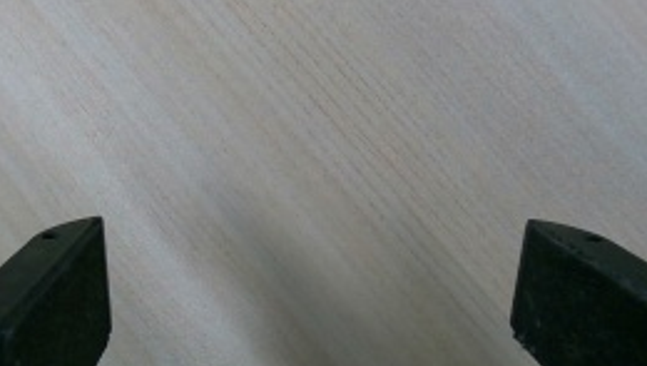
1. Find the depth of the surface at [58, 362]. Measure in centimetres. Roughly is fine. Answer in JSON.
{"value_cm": 7}
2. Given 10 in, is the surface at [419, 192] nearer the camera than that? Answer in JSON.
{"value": true}
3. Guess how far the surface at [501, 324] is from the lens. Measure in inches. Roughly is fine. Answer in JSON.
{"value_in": 5}
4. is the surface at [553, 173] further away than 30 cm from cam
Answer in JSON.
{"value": false}
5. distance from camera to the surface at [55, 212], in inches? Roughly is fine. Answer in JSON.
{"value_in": 5}
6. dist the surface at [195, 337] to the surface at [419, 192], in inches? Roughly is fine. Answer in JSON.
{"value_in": 3}
